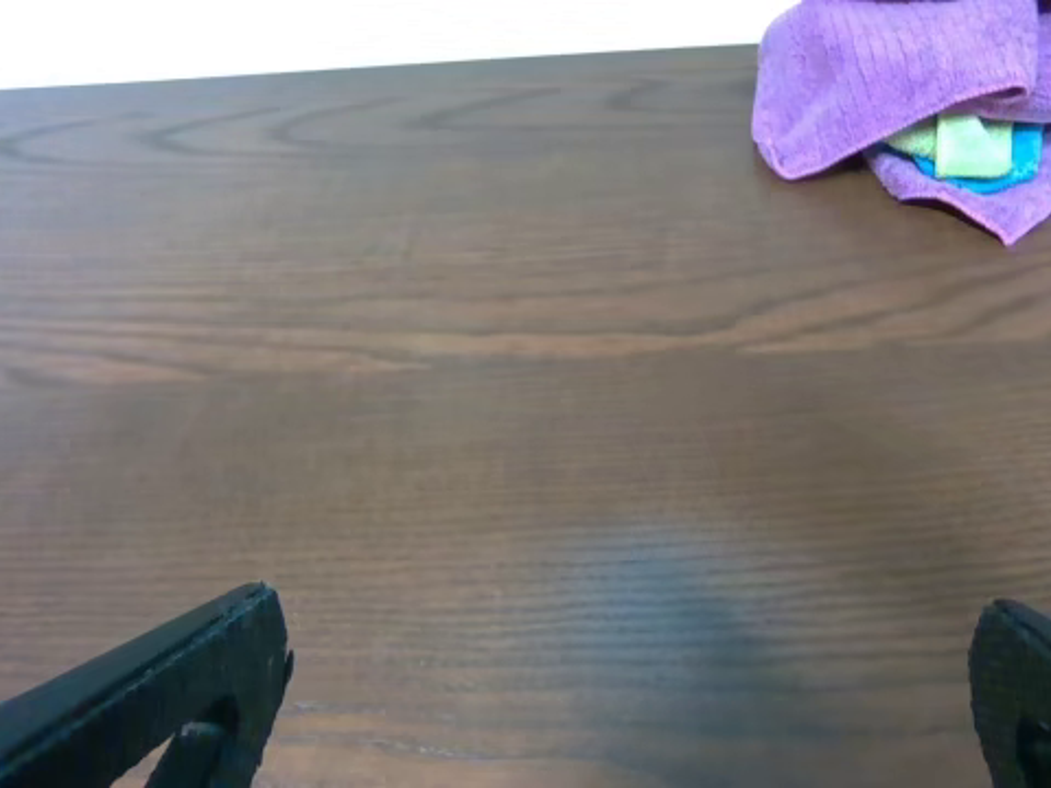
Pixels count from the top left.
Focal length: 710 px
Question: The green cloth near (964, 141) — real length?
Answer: about 6.1 centimetres

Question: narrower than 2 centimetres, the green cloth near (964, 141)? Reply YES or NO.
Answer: NO

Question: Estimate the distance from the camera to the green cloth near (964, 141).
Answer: about 36.8 centimetres

